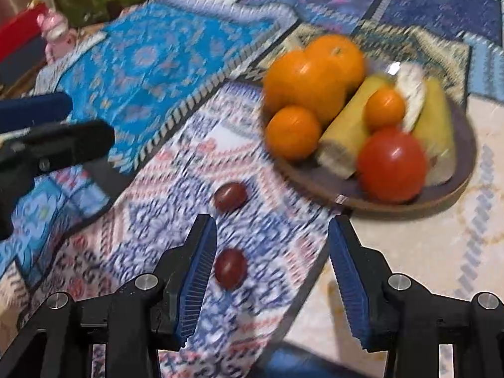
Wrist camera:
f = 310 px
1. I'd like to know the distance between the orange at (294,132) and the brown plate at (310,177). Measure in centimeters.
Around 3.4 cm.
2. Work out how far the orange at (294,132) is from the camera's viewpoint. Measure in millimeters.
Estimated at 207 mm.
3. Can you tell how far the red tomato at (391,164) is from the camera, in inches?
I'd say 7.0 in.
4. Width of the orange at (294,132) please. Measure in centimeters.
3.7 cm
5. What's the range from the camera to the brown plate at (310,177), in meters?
I'd say 0.215 m.
